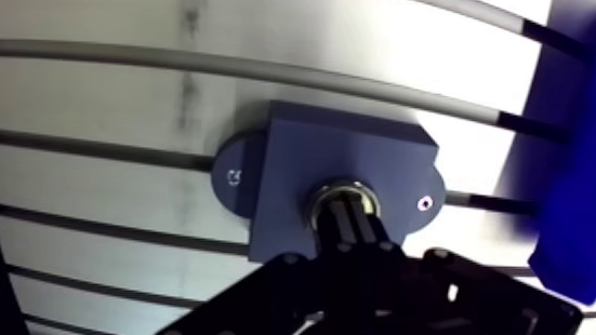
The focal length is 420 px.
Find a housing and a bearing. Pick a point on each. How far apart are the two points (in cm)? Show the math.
Housing: at (342, 165), depth: about 17.5 cm
Bearing: at (343, 189), depth: about 17.4 cm
Offset in the image plane: about 1.0 cm
Depth offset = 17.5 - 17.4 = 0.1 cm
Total distance = sqrt(offset in the image plane^2 + depth offset^2) = sqrt(1.0^2 + 0.1^2) = 1.0 cm
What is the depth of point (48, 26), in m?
0.164
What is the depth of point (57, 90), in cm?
18.0
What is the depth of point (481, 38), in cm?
17.0
